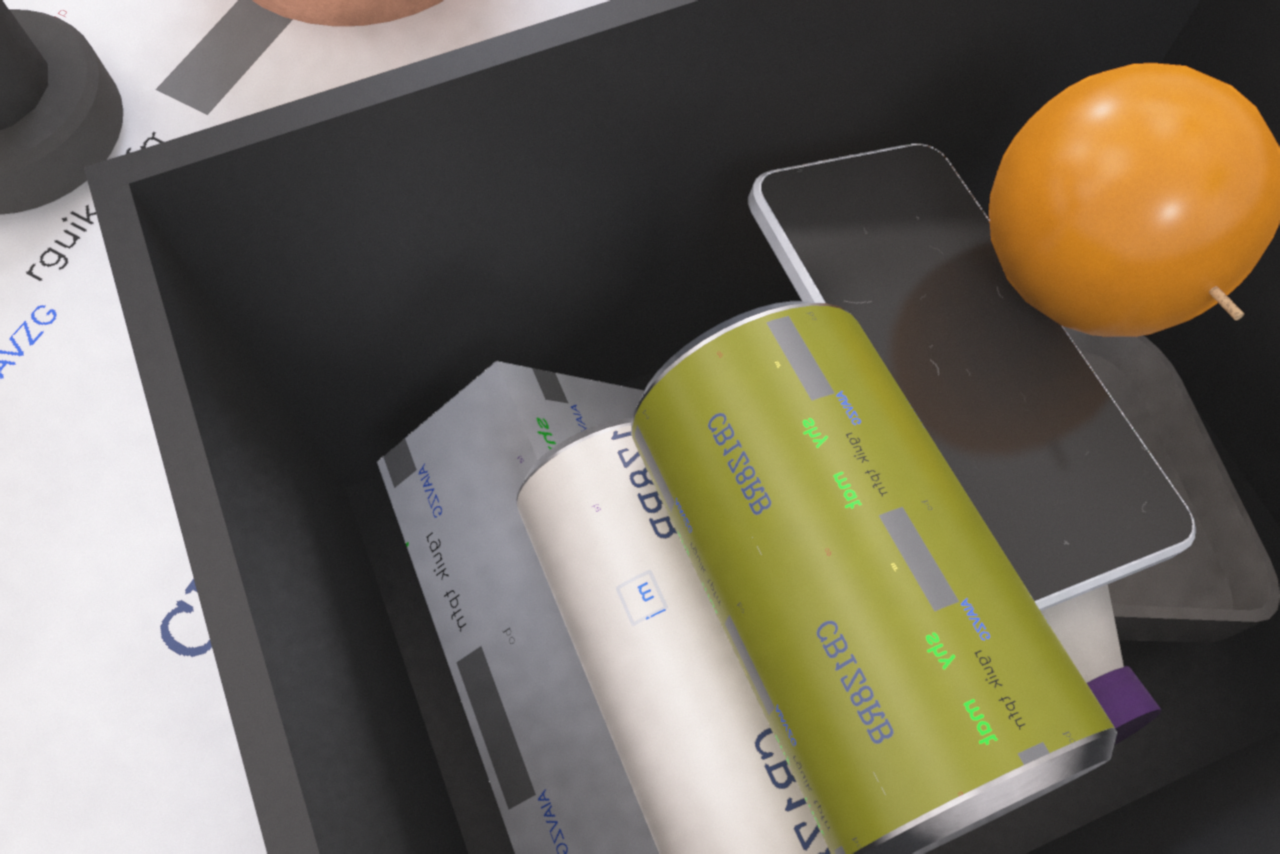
further back: the can at <860, 585> or the phone at <977, 365> ... the phone
depth excess of the surface at <161, 494> over the surface at <525, 598> ... 122 mm
more remote of the surface at <1089, 353> and the surface at <624, 175> ... the surface at <1089, 353>
camera depth of the surface at <640, 610> ... 276 mm
measured distance the phone at <977, 365> to the can at <860, 585> ... 114 mm
